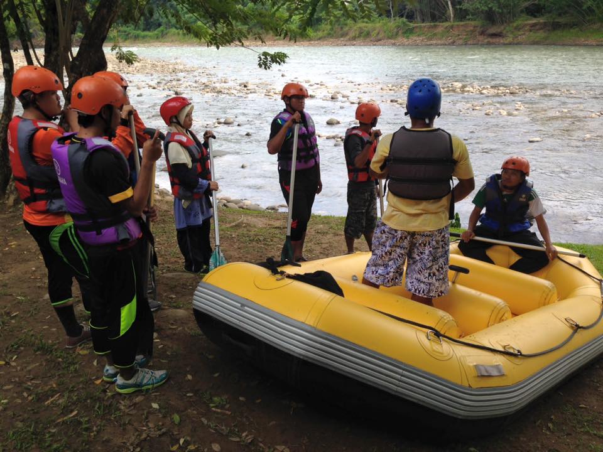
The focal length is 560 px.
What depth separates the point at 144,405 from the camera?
9.07 feet

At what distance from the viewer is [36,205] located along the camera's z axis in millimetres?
2865

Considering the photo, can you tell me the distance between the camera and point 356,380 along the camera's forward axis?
8.54ft

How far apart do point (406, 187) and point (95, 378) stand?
194cm

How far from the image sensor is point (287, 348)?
8.77 ft

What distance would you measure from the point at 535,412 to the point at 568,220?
207 inches

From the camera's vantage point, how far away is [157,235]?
18.4ft

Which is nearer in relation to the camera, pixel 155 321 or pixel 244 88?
pixel 155 321

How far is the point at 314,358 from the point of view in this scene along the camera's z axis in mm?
2619

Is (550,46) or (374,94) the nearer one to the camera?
(374,94)

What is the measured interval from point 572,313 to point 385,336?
1402mm

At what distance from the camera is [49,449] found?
248 centimetres

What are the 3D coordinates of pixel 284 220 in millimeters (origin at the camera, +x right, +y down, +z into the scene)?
(-207, -64, 6676)

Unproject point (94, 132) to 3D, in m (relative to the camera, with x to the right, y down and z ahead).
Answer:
(-0.89, -0.40, 2.40)

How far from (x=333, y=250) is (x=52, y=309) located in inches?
108

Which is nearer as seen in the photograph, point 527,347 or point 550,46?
point 527,347

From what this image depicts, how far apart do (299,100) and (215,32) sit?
1.46 m

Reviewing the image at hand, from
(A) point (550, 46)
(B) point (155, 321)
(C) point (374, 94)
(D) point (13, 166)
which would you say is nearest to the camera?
(D) point (13, 166)

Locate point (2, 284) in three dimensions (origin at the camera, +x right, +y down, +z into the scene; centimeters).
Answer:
(-221, 43, 411)

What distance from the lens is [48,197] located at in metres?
2.87

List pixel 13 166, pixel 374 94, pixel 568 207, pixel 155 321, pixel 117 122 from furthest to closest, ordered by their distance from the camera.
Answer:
pixel 374 94
pixel 568 207
pixel 155 321
pixel 13 166
pixel 117 122

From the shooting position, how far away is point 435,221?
2926 millimetres

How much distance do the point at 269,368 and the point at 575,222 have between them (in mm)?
6128
